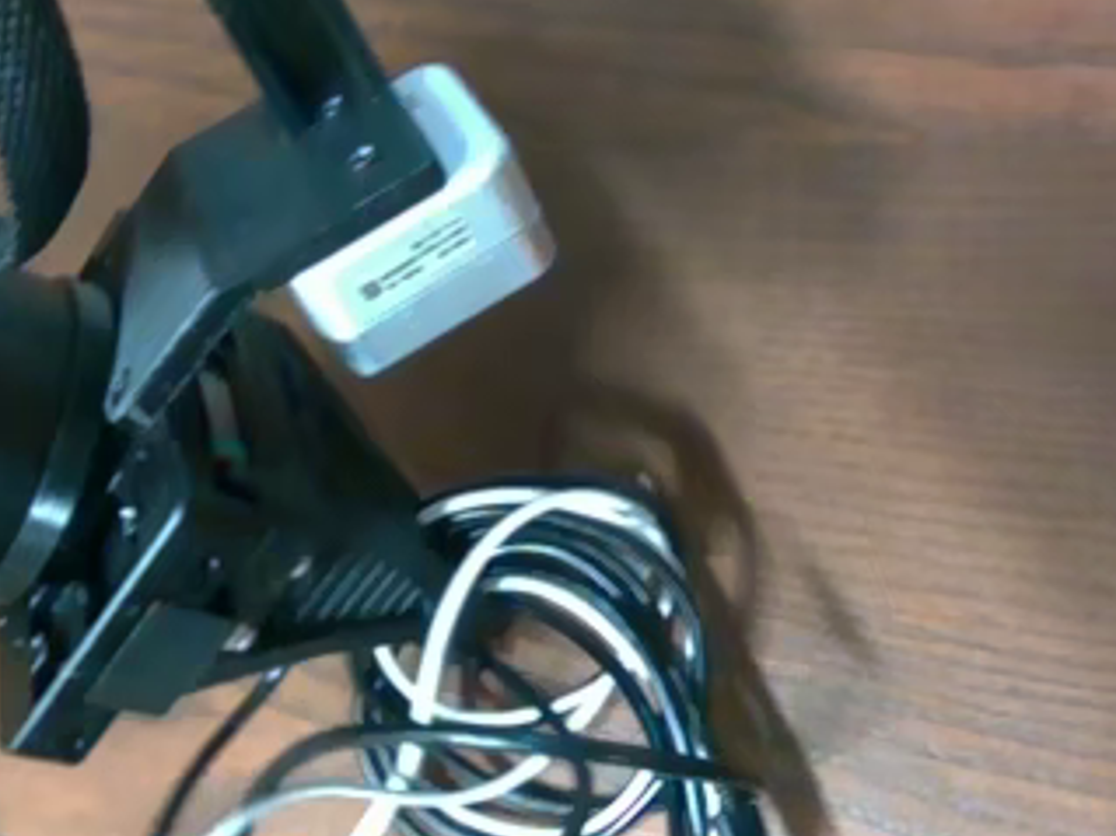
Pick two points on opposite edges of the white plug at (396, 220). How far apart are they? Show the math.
True span ≈ 4.0 cm
Endpoints: (290, 284), (512, 151)
Span in pixels = sqrt((512 - 290)^2 + (284 - 151)^2) = 259 px
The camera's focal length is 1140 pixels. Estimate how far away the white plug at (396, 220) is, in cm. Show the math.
Distance from the camera = focal length * true span / span in pixels = 1140 * 4.0 / 259 = 17.6 cm
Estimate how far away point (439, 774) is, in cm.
28.3
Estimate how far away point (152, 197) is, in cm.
18.9
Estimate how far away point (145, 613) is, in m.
0.190
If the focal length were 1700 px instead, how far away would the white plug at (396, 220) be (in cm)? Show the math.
Distance from the camera = focal length * true span / span in pixels = 1700 * 4.0 / 259 = 26.3 cm
